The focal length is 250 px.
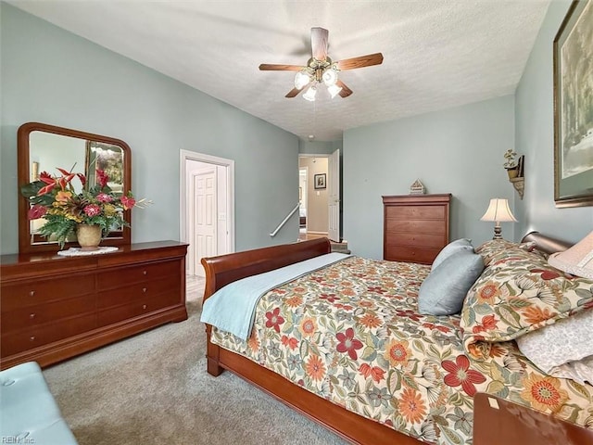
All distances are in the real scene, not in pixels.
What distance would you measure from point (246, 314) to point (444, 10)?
8.90ft

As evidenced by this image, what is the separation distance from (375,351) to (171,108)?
336cm

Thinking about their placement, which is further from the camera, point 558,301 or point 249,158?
point 249,158

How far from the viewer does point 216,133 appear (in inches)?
141

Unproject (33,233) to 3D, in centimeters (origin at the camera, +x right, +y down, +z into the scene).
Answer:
(-220, 9, 207)

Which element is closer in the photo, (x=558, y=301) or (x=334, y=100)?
(x=558, y=301)

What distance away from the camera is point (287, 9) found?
1.93 meters

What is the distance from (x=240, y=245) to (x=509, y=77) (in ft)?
13.7

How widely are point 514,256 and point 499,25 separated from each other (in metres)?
2.17

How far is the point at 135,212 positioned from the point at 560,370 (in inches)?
131

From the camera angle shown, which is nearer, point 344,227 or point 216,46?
point 216,46

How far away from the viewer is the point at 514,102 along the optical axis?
10.8ft

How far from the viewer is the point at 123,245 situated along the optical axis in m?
2.59

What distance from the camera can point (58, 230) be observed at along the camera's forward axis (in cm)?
194

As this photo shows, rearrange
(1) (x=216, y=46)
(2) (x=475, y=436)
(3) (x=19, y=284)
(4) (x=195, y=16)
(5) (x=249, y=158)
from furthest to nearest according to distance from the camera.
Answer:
1. (5) (x=249, y=158)
2. (1) (x=216, y=46)
3. (4) (x=195, y=16)
4. (3) (x=19, y=284)
5. (2) (x=475, y=436)

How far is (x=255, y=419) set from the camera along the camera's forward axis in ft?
4.59

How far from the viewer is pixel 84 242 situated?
2.09 meters

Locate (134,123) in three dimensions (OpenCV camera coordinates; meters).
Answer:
(-1.79, -1.09, 2.73)

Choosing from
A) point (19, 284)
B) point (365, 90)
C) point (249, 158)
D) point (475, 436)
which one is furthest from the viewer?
point (249, 158)

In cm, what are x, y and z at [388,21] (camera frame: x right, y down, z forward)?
(77, -167, 206)

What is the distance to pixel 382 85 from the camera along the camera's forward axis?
3.11 metres

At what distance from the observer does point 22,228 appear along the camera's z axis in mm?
2023

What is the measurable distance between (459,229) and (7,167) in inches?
203
